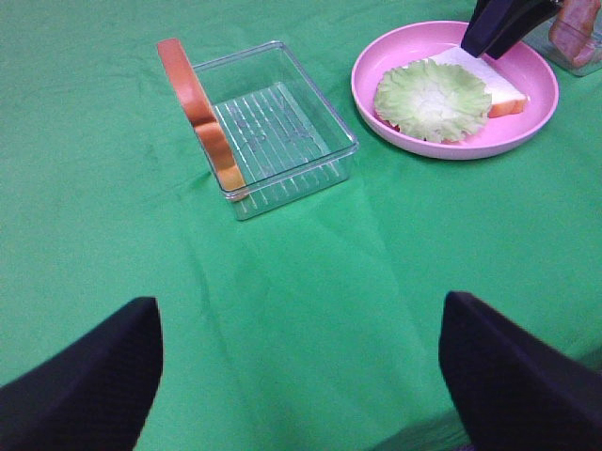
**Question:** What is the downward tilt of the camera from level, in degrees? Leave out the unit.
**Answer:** 55

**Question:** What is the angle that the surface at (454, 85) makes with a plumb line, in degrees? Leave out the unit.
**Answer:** 67

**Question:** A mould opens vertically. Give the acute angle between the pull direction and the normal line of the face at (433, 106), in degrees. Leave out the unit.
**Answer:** 4

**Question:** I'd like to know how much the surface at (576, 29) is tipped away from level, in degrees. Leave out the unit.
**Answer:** 82

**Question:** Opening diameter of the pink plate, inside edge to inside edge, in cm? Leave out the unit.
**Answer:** 20

